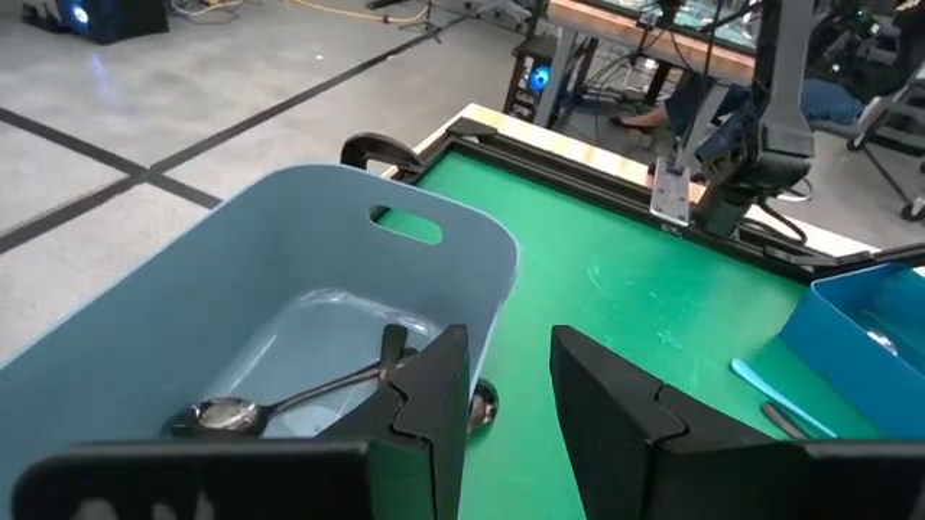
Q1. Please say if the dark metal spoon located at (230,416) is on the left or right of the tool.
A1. Left.

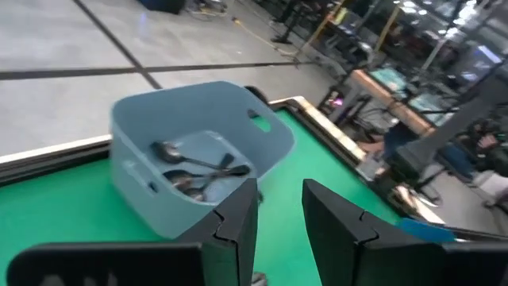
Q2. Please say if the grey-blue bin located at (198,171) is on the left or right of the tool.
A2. Left.

